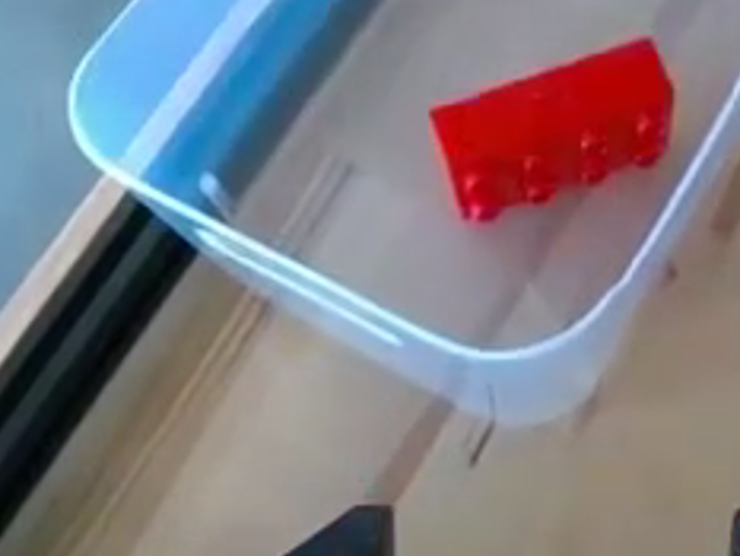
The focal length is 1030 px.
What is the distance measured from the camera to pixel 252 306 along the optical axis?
0.319m

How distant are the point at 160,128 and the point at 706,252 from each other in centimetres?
15.6

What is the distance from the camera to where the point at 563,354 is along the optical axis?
8.42 inches

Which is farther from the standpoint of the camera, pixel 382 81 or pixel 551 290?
pixel 382 81

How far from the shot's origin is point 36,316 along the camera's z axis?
31.8 centimetres

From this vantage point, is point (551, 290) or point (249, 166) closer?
point (551, 290)

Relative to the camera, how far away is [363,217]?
0.322 metres

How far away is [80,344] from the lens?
31.2 centimetres

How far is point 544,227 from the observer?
307 mm

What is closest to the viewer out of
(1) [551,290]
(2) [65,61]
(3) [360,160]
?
(1) [551,290]

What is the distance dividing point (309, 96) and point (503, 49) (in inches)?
2.51

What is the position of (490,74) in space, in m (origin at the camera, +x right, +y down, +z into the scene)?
(0.039, -0.064, 0.333)

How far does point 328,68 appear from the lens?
0.343m

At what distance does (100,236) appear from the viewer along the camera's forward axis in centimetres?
32.7

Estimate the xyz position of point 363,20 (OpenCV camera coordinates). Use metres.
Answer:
(-0.001, -0.083, 0.348)

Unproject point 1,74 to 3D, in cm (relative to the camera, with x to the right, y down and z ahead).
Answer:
(-50.4, -27.7, 152.3)

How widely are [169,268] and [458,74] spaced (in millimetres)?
110

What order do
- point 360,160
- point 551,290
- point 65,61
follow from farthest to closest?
point 65,61 > point 360,160 > point 551,290

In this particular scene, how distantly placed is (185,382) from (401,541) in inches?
3.25

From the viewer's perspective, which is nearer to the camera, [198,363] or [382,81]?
[198,363]

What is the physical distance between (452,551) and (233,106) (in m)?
0.146

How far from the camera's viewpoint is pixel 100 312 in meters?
0.316

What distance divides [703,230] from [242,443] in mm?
148
